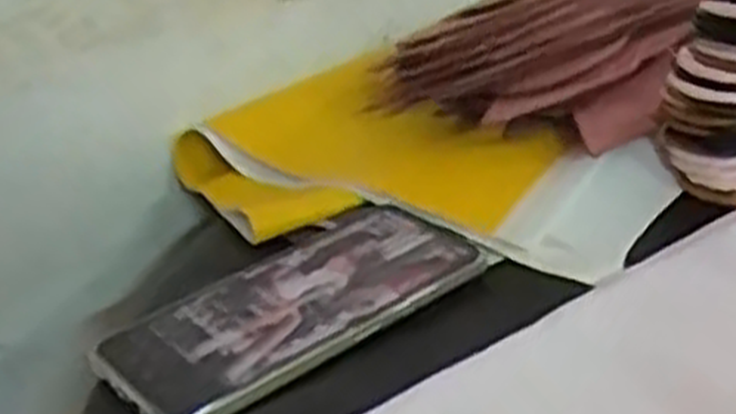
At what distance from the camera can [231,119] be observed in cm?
63.6

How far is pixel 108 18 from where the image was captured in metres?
0.591

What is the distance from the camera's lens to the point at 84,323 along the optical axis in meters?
0.630

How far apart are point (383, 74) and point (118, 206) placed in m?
0.173

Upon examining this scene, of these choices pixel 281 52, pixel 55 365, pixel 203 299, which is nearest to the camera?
pixel 203 299

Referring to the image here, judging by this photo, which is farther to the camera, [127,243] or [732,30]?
[127,243]

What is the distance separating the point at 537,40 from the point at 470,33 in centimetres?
4.5

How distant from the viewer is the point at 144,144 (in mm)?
651

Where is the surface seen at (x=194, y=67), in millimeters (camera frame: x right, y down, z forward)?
(-101, -82, 648)

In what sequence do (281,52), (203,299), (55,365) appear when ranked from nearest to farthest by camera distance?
(203,299)
(55,365)
(281,52)

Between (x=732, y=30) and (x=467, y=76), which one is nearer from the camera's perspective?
(x=732, y=30)

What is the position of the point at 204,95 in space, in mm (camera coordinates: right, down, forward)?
(-97, -67, 665)

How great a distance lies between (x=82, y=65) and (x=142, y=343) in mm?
195

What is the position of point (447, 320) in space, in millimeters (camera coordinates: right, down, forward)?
(35, 50, 485)

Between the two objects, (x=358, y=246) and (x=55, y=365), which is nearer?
(x=358, y=246)

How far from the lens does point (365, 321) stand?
0.470m

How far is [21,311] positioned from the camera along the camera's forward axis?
628 mm

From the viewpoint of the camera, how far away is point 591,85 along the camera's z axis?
2.004 feet

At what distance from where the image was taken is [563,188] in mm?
556

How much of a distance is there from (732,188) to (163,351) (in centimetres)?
29.1

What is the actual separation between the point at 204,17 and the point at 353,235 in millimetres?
184

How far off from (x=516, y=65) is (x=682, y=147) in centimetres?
10.5

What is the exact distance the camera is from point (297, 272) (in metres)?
0.501
